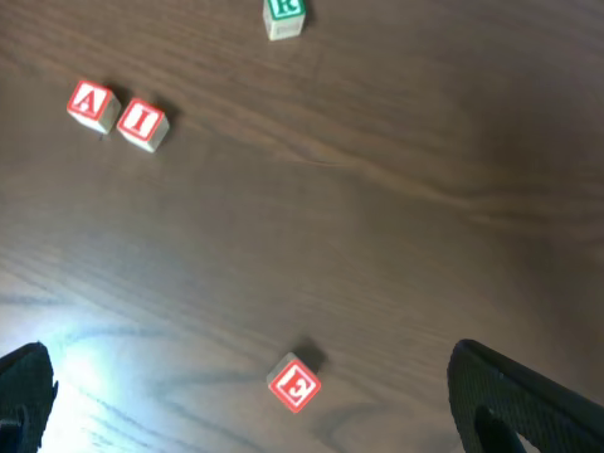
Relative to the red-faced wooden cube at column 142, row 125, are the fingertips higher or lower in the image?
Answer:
Lower.
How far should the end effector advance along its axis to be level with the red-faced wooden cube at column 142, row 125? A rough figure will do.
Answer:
11 inches.
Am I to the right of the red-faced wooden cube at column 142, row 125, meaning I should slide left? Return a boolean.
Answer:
true
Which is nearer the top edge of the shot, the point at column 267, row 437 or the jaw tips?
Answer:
The jaw tips.
